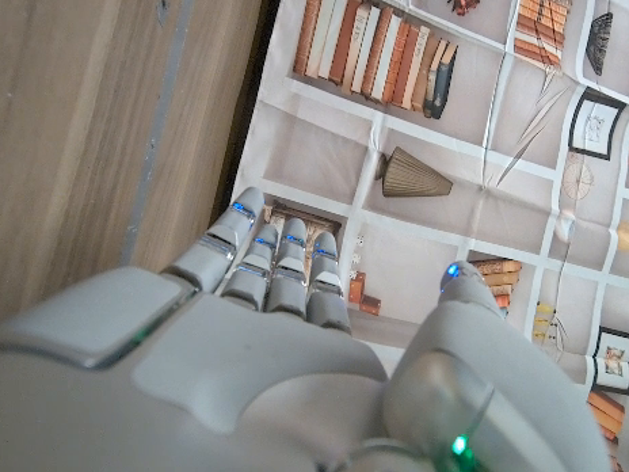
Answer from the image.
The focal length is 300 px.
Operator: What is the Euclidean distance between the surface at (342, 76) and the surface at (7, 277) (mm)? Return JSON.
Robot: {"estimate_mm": 446}
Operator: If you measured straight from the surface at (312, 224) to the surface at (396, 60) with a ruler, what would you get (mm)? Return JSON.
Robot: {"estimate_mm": 281}
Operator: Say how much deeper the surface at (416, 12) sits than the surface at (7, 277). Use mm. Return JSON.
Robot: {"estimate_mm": 329}
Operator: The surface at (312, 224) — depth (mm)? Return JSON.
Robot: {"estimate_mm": 474}
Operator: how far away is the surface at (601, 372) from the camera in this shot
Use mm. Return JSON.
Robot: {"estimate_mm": 505}
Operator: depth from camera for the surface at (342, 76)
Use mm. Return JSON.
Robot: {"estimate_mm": 472}
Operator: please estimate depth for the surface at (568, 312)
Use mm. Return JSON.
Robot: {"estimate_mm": 506}
